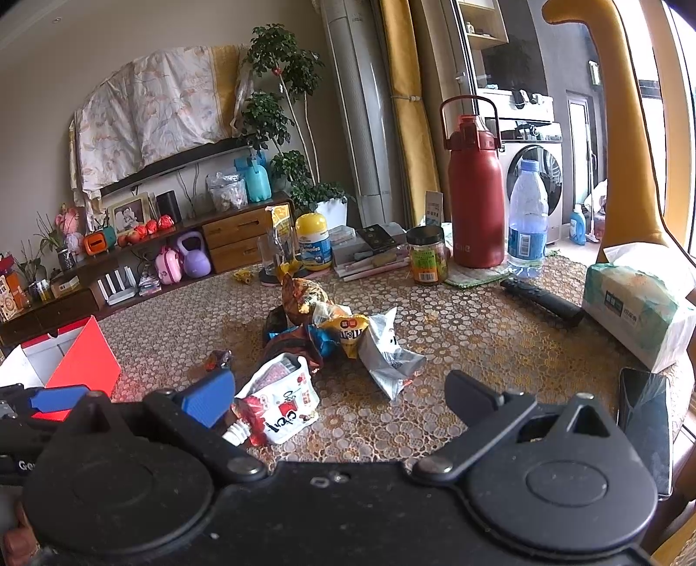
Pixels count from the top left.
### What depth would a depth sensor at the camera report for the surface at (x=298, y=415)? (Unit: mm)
287 mm

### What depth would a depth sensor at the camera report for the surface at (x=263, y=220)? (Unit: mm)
1666 mm

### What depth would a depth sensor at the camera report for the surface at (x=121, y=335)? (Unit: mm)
551 mm

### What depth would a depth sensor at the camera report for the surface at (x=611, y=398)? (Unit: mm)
231 mm

